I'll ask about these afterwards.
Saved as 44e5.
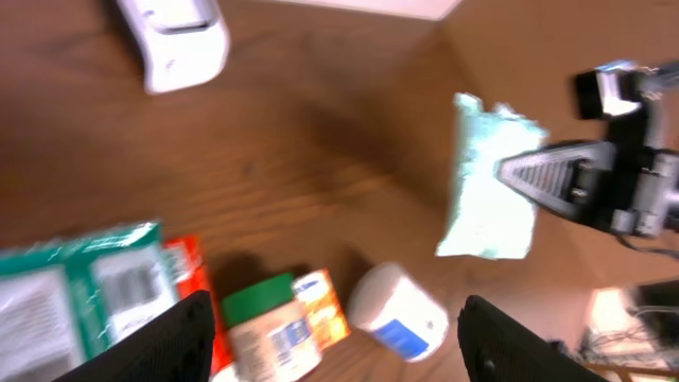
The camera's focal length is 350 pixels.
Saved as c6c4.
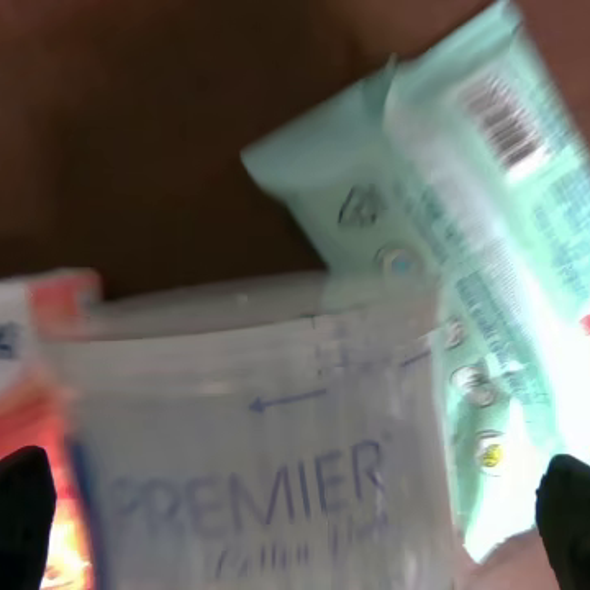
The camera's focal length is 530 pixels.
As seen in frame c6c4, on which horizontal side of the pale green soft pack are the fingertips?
left
